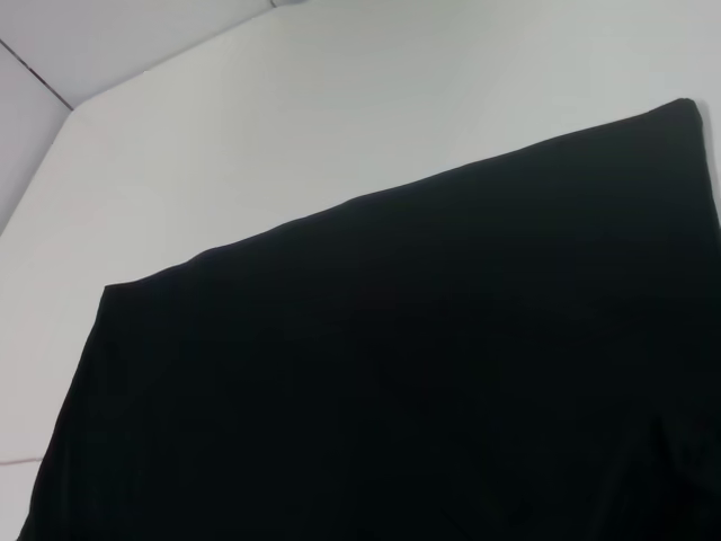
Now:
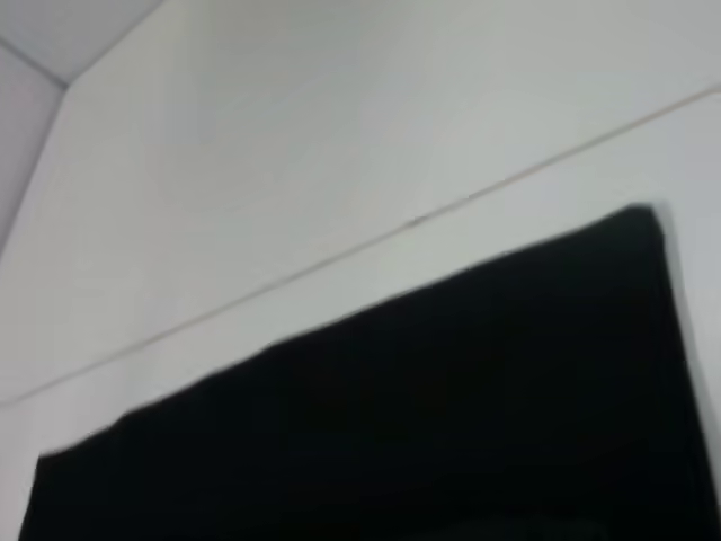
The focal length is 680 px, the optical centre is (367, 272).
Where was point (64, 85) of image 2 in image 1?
[72, 101]
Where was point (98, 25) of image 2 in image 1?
[124, 49]
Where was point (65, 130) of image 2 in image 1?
[68, 152]
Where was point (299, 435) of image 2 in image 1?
out of view
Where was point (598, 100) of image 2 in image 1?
out of view
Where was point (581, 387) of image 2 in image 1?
out of view
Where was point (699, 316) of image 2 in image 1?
out of view
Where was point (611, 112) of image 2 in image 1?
out of view
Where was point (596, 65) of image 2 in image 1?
out of view
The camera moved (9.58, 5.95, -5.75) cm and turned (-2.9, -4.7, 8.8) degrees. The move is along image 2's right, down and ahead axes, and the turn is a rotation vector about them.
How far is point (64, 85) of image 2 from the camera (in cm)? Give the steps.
Same point in image 1: (72, 101)
Lens distortion: small
With the camera's turn undone = (72, 101) rotated by (2.9, 4.7, -8.8) degrees = (108, 113)
Parallax in x = 108 - 64 = 44 px
Pixels from centre = 108 - 367 = -259 px
Depth = (focal length · move right - pixels from centre · move ahead) / parallax = (680 · 9.58 - (-259) · (-5.75)) / 44 = (6514.4 - 1489.25) / 44 = 5025.15 / 44 = 114.2 cm
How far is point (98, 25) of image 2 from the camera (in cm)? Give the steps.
Same point in image 1: (124, 49)
Lens distortion: small
With the camera's turn undone = (124, 49) rotated by (2.9, 4.7, -8.8) degrees = (148, 53)
Parallax in x = 148 - 98 = 50 px
Pixels from centre = 148 - 367 = -219 px
Depth = (focal length · move right - pixels from centre · move ahead) / parallax = (680 · 9.58 - (-219) · (-5.75)) / 50 = (6514.4 - 1259.25) / 50 = 5255.15 / 50 = 105.1 cm
